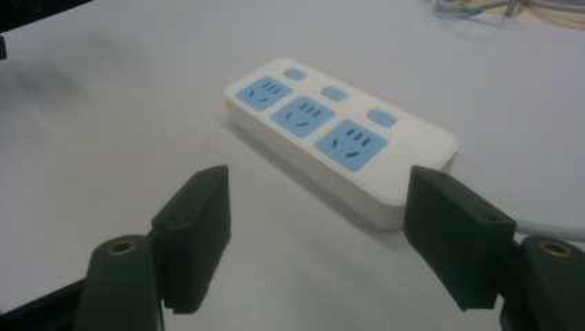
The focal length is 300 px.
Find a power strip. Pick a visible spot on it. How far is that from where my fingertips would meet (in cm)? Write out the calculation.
Where the fingertips would meet: pixel (315, 183), depth ≈ 11.2 cm
Power strip: pixel (352, 141), depth ≈ 18.9 cm
Forward = object depth - fingertip depth = 18.9 - 11.2 = 7.7 cm
Right of the fingertips ≈ 2.9 cm
Down from the fingertips ≈ -2.2 cm
Total distance = √(forward² + right² + down²) = √(7.7² + 2.9² + (-2.2)²) = 8.5 cm
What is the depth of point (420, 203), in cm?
9.1
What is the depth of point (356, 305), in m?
0.156
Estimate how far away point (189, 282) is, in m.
0.069
